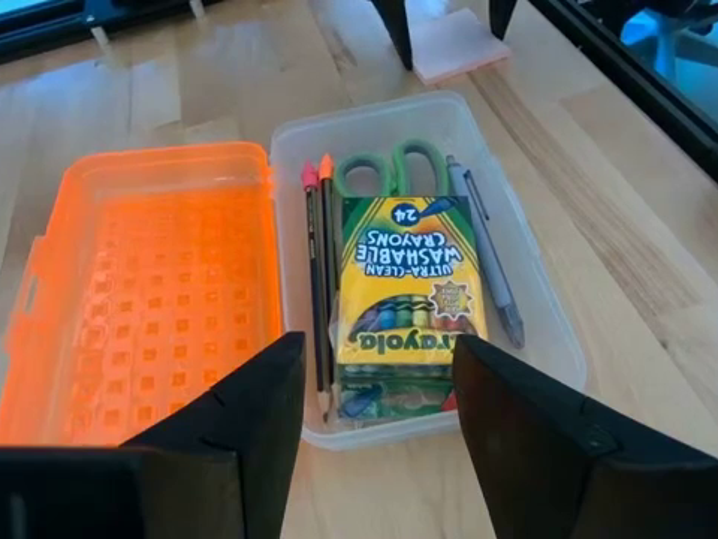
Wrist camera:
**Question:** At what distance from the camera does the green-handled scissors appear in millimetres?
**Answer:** 326

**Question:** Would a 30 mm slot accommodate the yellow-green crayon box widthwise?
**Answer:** no

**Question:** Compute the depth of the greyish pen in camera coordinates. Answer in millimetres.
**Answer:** 312

